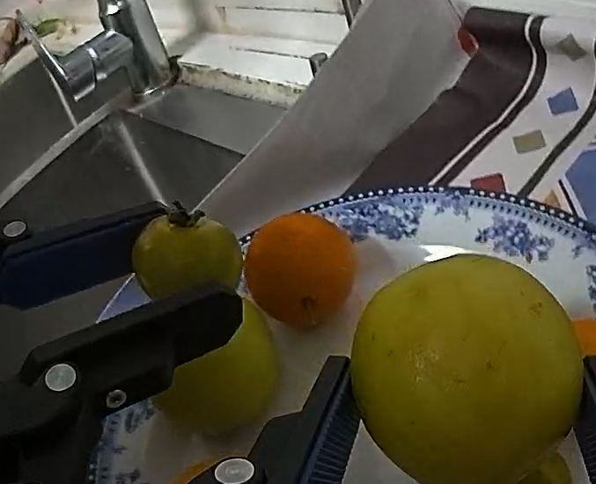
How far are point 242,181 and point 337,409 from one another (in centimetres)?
14.7

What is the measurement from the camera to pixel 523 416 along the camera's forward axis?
8.9 cm

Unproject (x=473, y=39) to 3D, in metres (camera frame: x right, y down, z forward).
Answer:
(0.094, -0.115, 0.280)

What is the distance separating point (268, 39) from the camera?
0.433m

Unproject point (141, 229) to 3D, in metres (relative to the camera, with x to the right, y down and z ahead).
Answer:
(-0.045, -0.003, 0.148)

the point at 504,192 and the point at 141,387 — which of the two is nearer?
the point at 141,387

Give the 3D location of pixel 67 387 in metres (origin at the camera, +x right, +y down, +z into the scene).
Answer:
(-0.048, 0.028, 0.100)

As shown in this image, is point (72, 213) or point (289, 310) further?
point (72, 213)

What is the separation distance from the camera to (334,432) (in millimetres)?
101

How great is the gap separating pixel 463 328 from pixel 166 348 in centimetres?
6.5

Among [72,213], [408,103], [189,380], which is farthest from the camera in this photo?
[72,213]

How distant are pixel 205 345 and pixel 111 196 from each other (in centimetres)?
28.1

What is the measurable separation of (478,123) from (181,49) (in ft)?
1.083

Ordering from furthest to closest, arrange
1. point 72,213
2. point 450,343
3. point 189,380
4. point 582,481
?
point 72,213 > point 189,380 > point 582,481 > point 450,343

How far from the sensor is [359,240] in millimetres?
222

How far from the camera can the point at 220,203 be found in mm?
237

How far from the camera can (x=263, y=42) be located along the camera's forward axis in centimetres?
43.0

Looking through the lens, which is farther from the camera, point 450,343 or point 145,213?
point 145,213

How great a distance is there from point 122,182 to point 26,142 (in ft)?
0.722

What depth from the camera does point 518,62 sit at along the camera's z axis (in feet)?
0.878

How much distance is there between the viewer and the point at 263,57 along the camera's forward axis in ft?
1.351

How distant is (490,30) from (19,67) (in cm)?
76.3

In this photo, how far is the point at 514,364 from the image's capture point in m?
0.091
